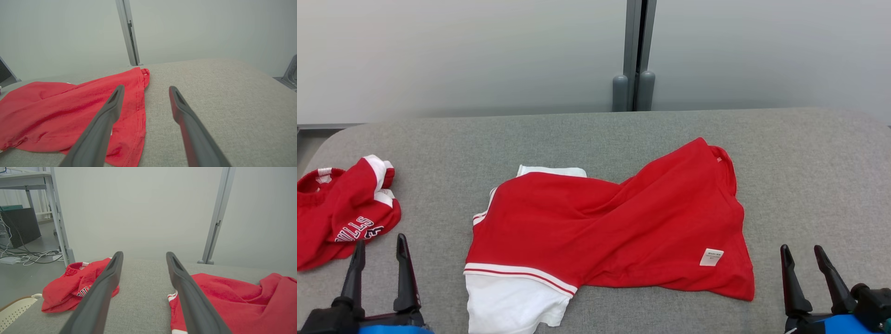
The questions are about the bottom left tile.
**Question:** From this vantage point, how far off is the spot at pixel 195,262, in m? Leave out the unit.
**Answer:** 0.765

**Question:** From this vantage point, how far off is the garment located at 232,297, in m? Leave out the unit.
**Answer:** 0.242

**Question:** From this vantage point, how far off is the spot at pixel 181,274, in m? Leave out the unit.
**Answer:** 0.078

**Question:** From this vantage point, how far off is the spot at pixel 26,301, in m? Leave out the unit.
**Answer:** 0.523

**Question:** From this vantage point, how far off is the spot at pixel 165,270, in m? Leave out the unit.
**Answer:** 0.401

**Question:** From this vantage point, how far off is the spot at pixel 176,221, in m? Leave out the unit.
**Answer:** 0.683

